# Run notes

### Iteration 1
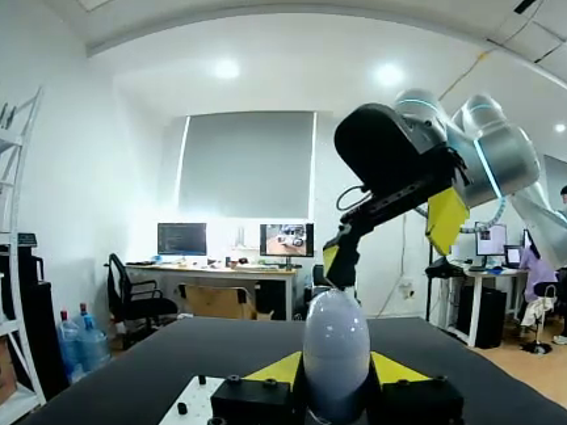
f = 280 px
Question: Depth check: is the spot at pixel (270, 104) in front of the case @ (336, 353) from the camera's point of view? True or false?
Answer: false

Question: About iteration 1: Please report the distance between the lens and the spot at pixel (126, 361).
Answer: 38 centimeters

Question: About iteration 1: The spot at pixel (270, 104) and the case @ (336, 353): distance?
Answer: 310 centimeters


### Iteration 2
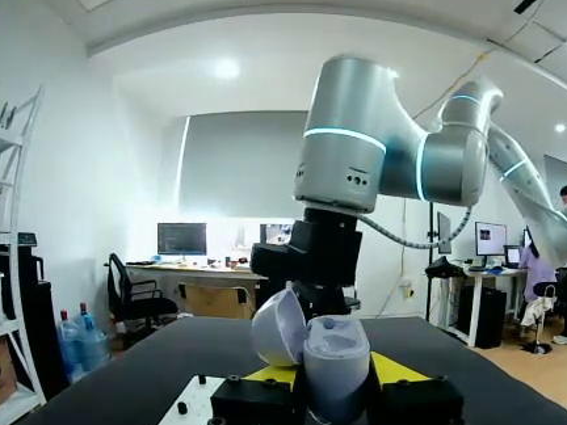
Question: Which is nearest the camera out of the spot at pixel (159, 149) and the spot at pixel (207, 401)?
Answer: the spot at pixel (207, 401)

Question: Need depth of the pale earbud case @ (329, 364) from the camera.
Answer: 9 centimeters

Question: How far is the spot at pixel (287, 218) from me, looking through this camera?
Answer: 291 centimeters

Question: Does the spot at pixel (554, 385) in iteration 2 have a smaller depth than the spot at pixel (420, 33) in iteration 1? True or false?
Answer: true

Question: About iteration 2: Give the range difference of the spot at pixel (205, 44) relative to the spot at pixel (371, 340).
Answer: 136 centimeters

